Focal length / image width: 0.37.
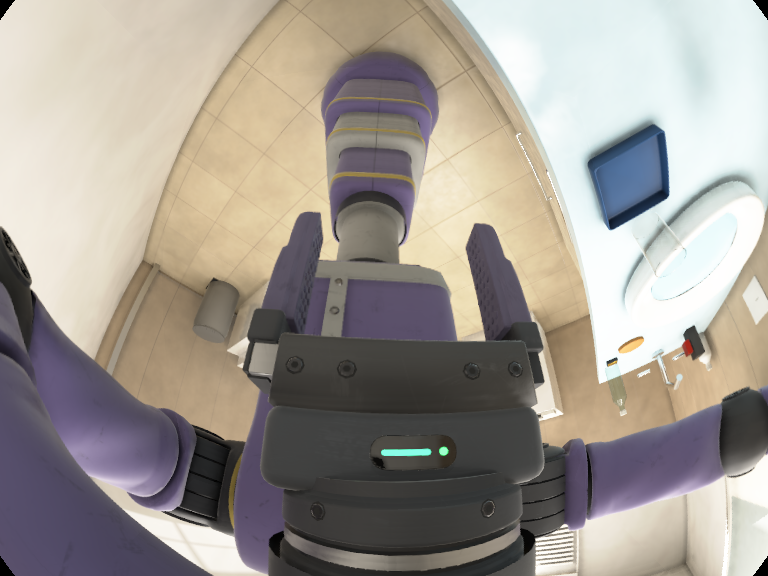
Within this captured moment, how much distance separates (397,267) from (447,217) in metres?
1.233

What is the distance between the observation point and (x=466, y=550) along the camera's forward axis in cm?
3.3

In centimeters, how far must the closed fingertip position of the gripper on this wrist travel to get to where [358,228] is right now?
27.4

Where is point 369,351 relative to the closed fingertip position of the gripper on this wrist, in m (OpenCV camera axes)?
(-0.010, 0.043, -0.058)

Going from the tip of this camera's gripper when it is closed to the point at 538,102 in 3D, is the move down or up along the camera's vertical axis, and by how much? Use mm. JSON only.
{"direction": "up", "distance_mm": 168}

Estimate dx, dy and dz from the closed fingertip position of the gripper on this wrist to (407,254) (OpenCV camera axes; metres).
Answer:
(0.135, -0.174, 1.552)

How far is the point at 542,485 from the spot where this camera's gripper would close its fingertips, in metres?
0.233

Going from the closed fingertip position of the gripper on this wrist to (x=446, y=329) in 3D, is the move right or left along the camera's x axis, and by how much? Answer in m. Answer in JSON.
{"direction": "right", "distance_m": 0.054}

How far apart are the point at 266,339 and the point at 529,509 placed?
24.4cm

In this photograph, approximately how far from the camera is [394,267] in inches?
12.17

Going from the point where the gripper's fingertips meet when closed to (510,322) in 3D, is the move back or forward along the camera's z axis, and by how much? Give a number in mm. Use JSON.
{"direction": "back", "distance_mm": 37}

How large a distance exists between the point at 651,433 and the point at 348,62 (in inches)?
44.07

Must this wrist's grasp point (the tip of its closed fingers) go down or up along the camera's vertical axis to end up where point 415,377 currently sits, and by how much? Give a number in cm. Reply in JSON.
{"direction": "down", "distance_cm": 4.9}

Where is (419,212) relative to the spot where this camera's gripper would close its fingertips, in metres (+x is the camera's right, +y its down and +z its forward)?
(0.179, -0.366, 1.299)

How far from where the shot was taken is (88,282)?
0.692 metres

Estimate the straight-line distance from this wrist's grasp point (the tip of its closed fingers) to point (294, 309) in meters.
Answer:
0.063

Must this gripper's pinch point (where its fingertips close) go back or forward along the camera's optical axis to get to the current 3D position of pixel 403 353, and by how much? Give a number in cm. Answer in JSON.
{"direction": "back", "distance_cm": 5.8}

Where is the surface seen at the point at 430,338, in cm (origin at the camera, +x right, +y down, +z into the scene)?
(4.3, 4.6, 25.4)

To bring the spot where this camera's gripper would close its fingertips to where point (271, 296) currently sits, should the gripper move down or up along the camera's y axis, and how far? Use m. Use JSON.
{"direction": "down", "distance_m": 0.030}

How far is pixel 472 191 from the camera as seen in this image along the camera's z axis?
4.283 feet
